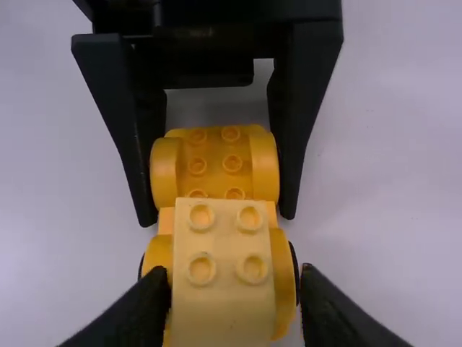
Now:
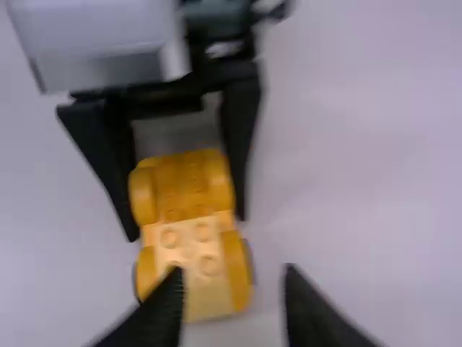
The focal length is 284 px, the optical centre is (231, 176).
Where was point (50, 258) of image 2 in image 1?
[59, 235]
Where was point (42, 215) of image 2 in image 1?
[57, 187]
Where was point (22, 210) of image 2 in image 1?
[36, 179]
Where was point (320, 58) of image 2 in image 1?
[384, 41]
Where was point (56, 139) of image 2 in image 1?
[84, 108]
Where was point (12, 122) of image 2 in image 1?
[41, 89]
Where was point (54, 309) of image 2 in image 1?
[55, 294]
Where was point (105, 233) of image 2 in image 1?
[124, 213]
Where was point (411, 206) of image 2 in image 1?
out of view
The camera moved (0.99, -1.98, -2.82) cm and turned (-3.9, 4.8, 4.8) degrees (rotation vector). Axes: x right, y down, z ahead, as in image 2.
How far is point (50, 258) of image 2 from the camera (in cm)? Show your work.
In image 1: (59, 235)
Lens distortion: small
Corrected for the turn = (59, 235) rotated by (3.9, -4.8, -4.8) degrees = (33, 234)
Disparity in y = 234 - 258 = -24 px
Pixels from centre = 234 - 176 = 58 px
Depth = (focal length * move down - pixels from centre * move ahead) / disparity = (284 * (-1.98) - 58 * (-2.82)) / (-24) = (-562.32 - (-163.56)) / (-24) = -398.76 / (-24) = 16.6 cm
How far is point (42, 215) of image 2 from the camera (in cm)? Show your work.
In image 1: (57, 187)
Lens distortion: small
Corrected for the turn = (57, 187) rotated by (3.9, -4.8, -4.8) degrees = (24, 184)
Disparity in y = 184 - 215 = -31 px
Pixels from centre = 184 - 176 = 8 px
Depth = (focal length * move down - pixels from centre * move ahead) / disparity = (284 * (-1.98) - 8 * (-2.82)) / (-31) = (-562.32 - (-22.56)) / (-31) = -539.76 / (-31) = 17.4 cm
